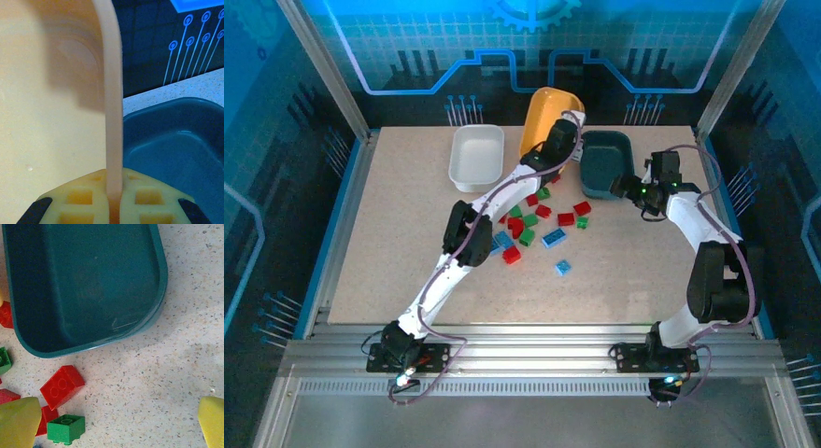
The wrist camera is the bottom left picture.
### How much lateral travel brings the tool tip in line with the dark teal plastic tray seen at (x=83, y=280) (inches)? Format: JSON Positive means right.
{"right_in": -1.8}

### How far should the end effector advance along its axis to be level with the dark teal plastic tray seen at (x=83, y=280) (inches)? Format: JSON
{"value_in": 7.0}

